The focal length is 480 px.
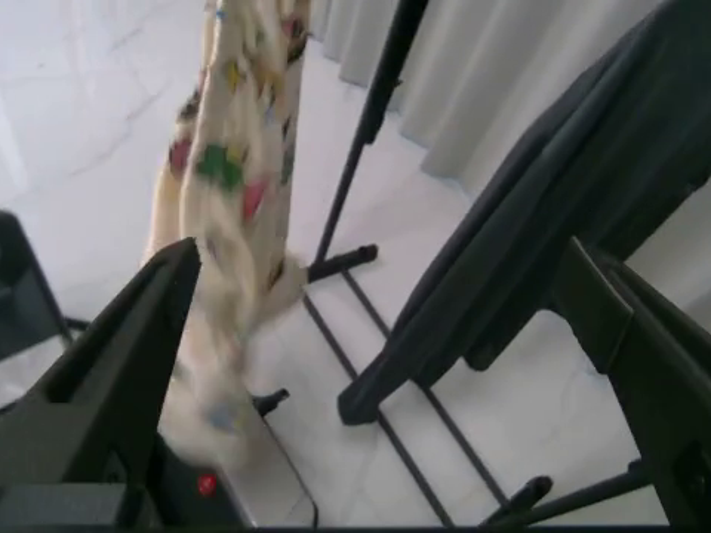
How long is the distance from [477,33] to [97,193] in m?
1.158

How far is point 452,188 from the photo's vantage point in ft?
5.410

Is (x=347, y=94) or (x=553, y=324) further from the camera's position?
(x=347, y=94)

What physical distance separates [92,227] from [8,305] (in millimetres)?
767

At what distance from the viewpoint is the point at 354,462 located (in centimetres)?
101.8

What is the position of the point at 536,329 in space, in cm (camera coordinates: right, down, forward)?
(51.4, 17.9, 137.5)

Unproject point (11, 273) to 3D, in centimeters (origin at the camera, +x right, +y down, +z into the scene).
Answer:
(-38.0, 0.7, 51.5)

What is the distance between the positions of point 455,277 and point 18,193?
1170mm

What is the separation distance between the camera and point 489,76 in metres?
1.375

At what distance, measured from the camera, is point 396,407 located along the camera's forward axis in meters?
1.117

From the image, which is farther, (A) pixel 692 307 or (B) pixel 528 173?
(A) pixel 692 307

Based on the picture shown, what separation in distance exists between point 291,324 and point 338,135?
779 millimetres

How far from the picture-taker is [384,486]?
100.5cm

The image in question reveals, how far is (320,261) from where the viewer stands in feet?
4.038

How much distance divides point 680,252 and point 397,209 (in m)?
0.754

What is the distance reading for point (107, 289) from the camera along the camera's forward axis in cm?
110.2

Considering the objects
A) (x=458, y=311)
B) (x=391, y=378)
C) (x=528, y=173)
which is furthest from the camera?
(x=391, y=378)

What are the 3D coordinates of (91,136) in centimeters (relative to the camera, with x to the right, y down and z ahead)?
(-76.5, -37.5, 136.0)

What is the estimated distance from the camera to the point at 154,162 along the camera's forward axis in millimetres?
1366

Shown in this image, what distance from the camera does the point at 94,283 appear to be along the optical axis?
1.103 m

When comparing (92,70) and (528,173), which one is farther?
(92,70)

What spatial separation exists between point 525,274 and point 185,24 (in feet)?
5.705

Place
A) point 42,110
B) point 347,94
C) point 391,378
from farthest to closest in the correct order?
point 347,94, point 42,110, point 391,378
